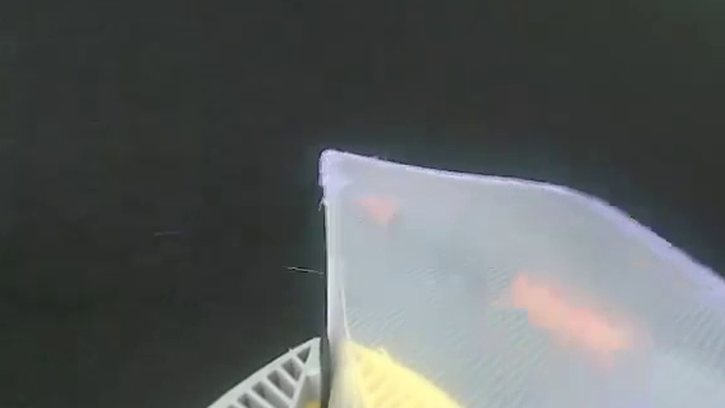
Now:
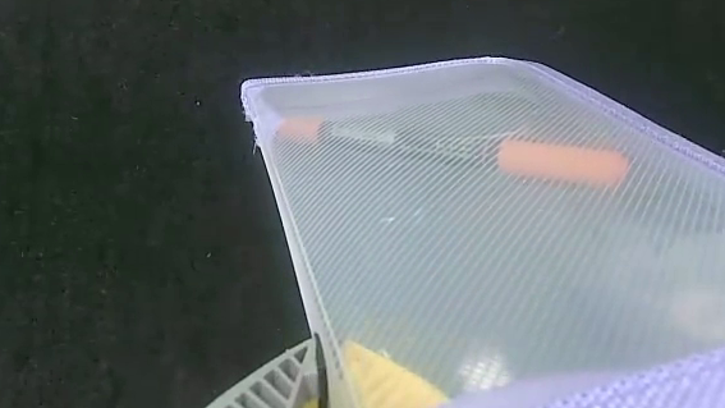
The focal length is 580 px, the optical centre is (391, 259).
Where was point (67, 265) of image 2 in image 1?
out of view
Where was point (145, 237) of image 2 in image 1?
[195, 382]
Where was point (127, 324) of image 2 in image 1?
out of view
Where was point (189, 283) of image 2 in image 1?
out of view
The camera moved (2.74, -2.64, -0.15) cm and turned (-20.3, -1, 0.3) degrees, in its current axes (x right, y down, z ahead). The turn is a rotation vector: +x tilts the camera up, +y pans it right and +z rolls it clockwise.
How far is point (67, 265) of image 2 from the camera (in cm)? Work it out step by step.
In image 1: out of view, so can't triangulate
Depth by eye ≈ 24.3 cm
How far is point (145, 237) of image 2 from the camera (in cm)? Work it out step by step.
In image 1: (195, 382)
Lens distortion: small
With the camera's turn undone = (195, 382) rotated by (20.3, 1, -0.3) degrees = (209, 175)
Disparity in x = 209 − 145 = 64 px
Pixels from centre = 209 − 391 = -182 px
Depth = (focal length × move right − pixels from centre × move ahead) / disparity = (580 × 2.74 − (-182) × (-0.15)) / 64 = (1589.2 − 27.3) / 64 = 1561.9 / 64 = 24.4 cm
